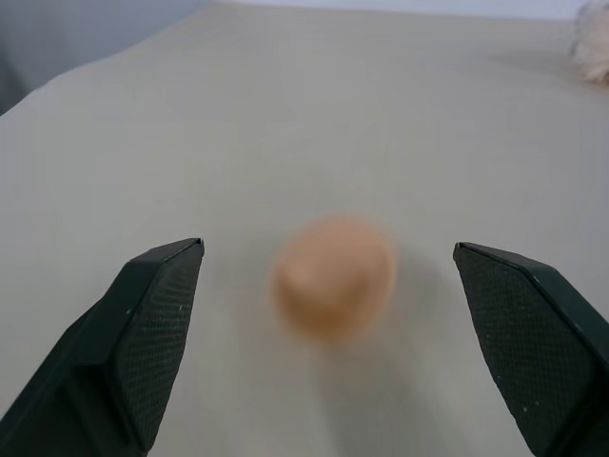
### For this image, is the spot at (479, 288) less than 200 millimeters away from the camera? Yes or no?
Yes

### For this image, is the spot at (509, 394) less than 30 millimeters away from the camera? Yes or no?
No

### For this image, is the spot at (485, 304) less than 180 millimeters away from the camera? Yes or no?
Yes

